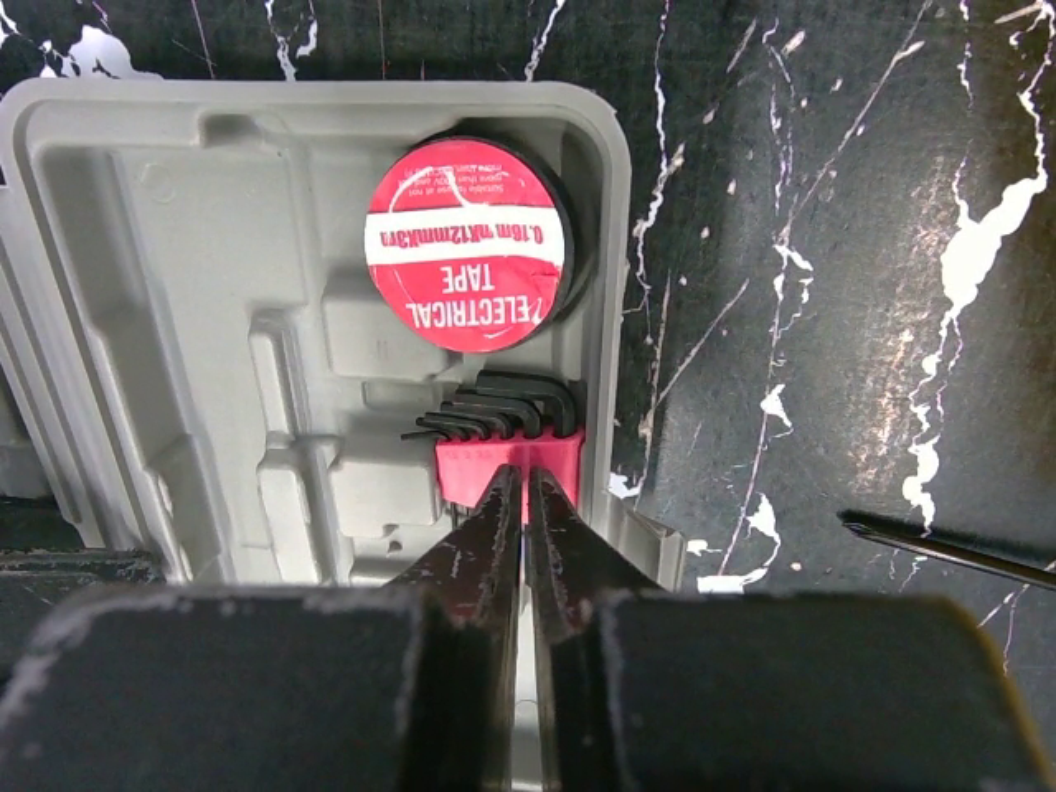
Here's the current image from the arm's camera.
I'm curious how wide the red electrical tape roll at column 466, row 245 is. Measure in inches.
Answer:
1.6
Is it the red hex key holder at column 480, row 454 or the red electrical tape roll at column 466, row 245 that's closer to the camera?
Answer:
red electrical tape roll
